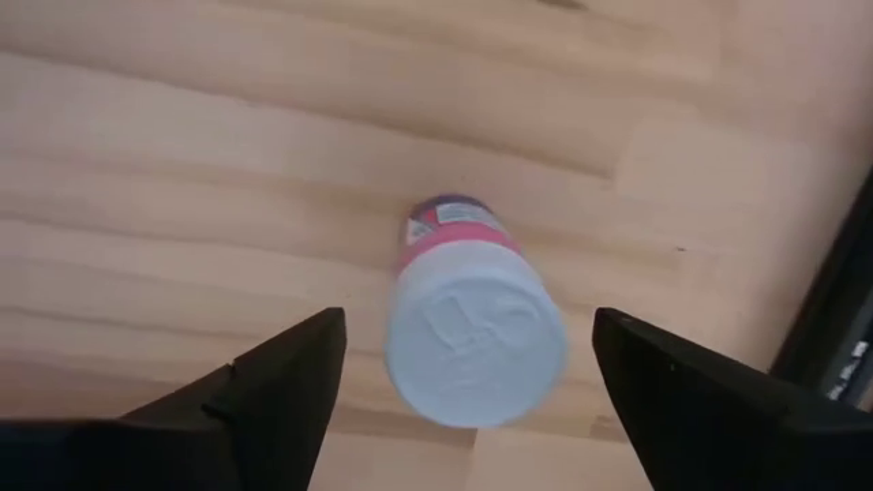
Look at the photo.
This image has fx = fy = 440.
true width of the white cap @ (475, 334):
3.9cm
